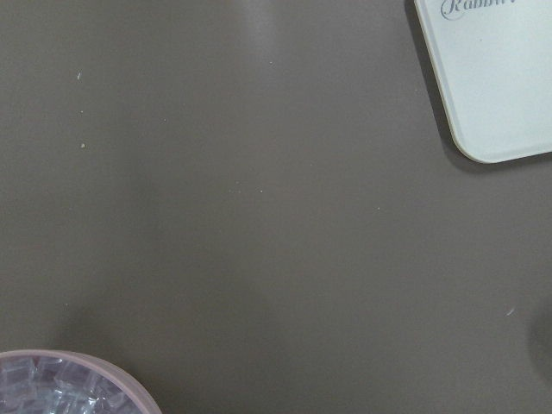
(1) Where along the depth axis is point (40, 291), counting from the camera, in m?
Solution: 0.363 m
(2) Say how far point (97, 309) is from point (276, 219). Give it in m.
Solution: 0.182 m
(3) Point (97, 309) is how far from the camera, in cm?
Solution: 36.2 cm
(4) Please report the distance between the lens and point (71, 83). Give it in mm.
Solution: 393 mm
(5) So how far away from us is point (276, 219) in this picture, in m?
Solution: 0.379 m
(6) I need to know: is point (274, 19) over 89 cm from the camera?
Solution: no
